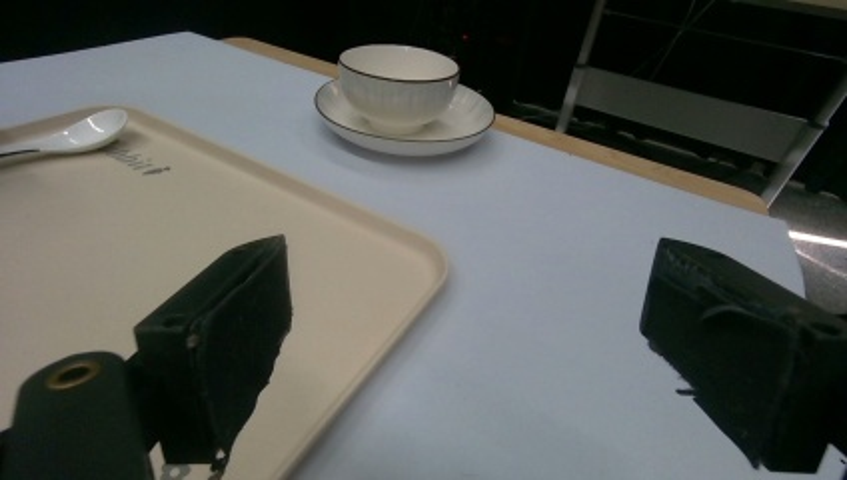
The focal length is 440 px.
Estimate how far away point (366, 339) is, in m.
0.24
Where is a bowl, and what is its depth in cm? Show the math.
Position in the image: (374, 79)
Opposite edges: (340, 89), (454, 89)
Span in the image = 454 - 340 = 114 px
Real span ≈ 10.3 cm
Distance from the camera = focal length × real span / span in the image = 440 × 10.3 / 114 = 39.8 cm
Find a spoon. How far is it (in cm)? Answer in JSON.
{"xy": [94, 131], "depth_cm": 37.0}
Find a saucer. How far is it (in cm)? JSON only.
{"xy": [456, 129], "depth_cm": 43.0}
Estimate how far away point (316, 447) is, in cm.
19.2
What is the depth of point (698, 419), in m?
0.22
